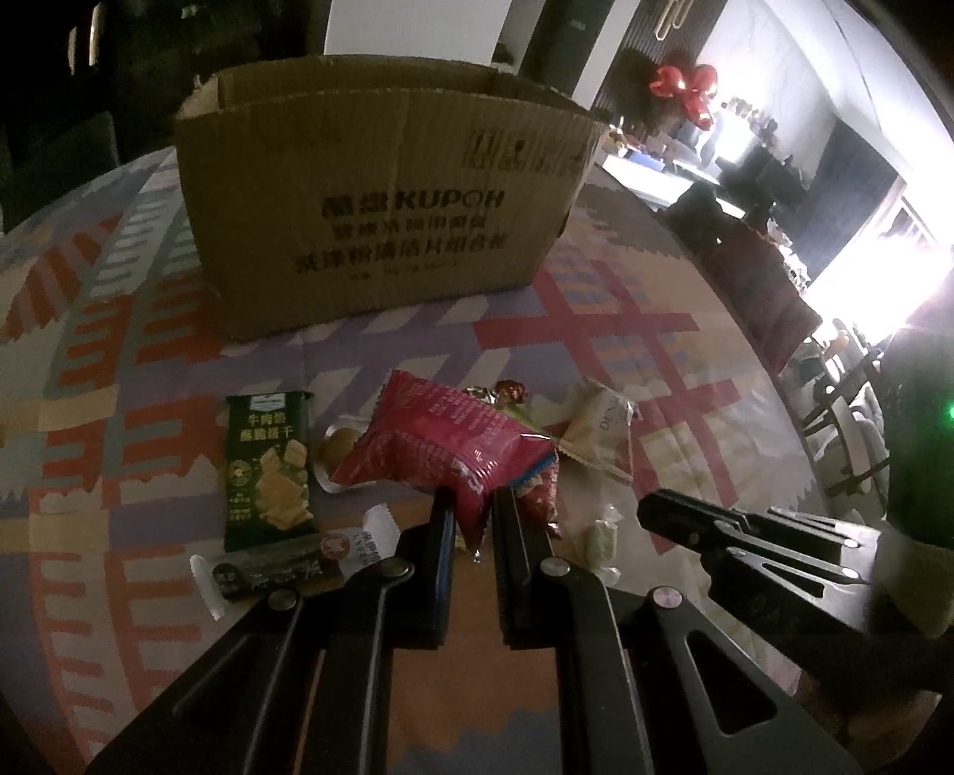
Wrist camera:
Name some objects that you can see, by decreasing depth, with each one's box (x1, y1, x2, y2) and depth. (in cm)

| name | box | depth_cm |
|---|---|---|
| chair | [657, 181, 726, 262] | 53.4 |
| chair | [699, 222, 822, 374] | 46.0 |
| beige snack packet | [557, 378, 638, 482] | 20.8 |
| red candy wrapper | [515, 460, 560, 537] | 18.4 |
| round brown packaged snack | [320, 427, 361, 475] | 17.7 |
| green cracker packet | [224, 390, 317, 552] | 16.5 |
| cardboard box | [175, 56, 604, 339] | 13.7 |
| red candy wrapper | [331, 370, 555, 551] | 11.1 |

